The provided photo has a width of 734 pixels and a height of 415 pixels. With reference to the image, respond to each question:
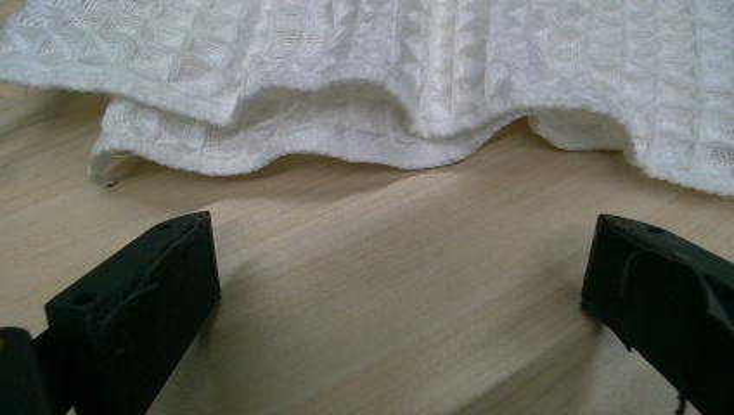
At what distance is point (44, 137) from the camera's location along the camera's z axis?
120mm

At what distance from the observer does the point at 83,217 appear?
10.7 cm

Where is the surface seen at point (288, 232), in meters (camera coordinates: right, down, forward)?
(-0.022, 0.007, 0.104)

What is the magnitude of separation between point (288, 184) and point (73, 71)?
0.063 m

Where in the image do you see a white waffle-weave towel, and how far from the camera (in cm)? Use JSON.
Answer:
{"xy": [388, 78], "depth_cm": 9.8}

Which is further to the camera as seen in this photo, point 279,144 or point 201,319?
point 279,144

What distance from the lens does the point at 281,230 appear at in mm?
104

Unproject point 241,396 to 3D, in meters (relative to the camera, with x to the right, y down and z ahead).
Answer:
(-0.029, 0.043, 0.086)

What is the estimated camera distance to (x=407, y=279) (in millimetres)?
98

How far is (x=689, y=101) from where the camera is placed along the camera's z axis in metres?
0.114

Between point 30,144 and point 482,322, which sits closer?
point 482,322

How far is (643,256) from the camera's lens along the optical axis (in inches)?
2.70

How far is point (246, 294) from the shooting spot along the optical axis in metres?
0.096

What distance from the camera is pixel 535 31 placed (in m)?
0.122

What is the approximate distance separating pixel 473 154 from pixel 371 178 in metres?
0.032

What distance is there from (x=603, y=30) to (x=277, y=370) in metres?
0.148

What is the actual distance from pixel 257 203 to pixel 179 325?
0.144ft

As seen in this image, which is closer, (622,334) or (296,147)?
(622,334)
